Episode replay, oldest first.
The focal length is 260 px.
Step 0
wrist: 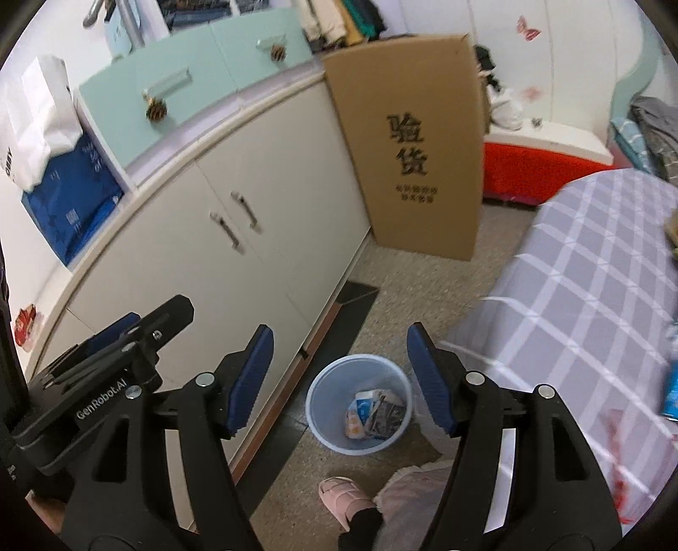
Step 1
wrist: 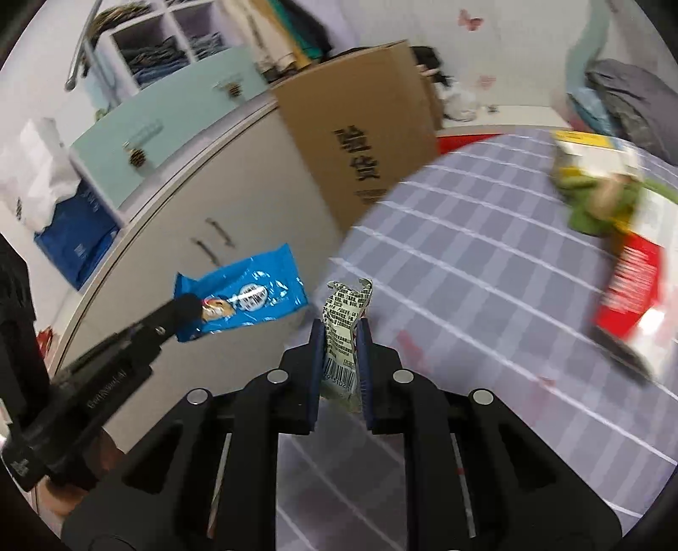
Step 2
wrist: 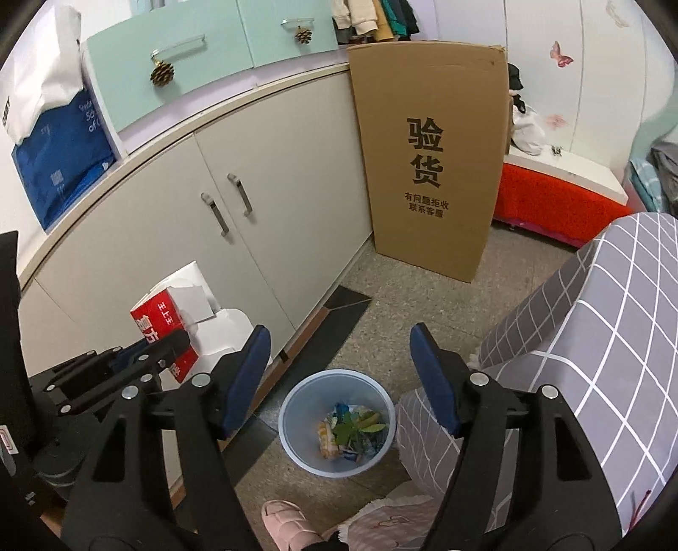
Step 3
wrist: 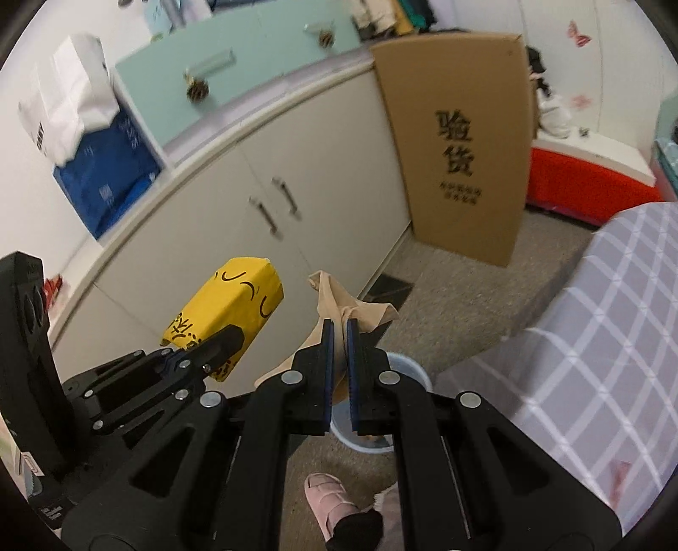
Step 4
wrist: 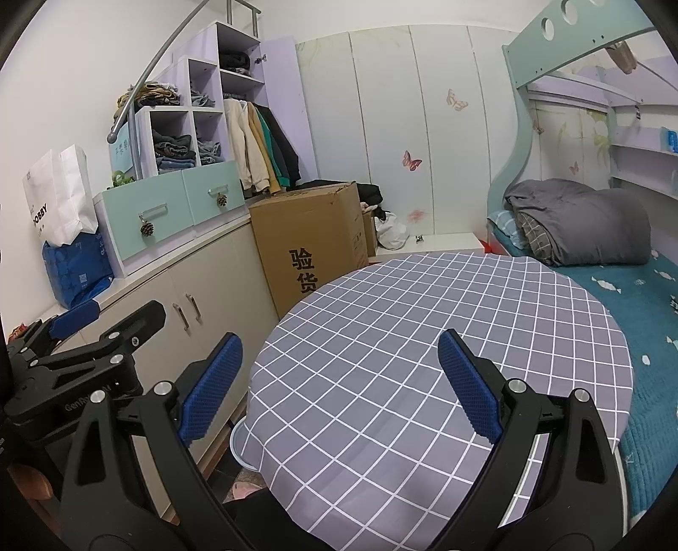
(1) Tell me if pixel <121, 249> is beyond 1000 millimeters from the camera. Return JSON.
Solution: {"result": false}
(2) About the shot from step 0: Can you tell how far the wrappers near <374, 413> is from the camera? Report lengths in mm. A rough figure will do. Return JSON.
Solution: {"result_mm": 655}
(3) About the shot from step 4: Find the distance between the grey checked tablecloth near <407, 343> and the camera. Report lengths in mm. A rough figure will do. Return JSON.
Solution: {"result_mm": 327}
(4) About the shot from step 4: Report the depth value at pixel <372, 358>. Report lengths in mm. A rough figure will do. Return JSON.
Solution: {"result_mm": 313}
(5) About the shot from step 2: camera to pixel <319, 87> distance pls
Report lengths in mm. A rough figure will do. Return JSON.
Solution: {"result_mm": 573}
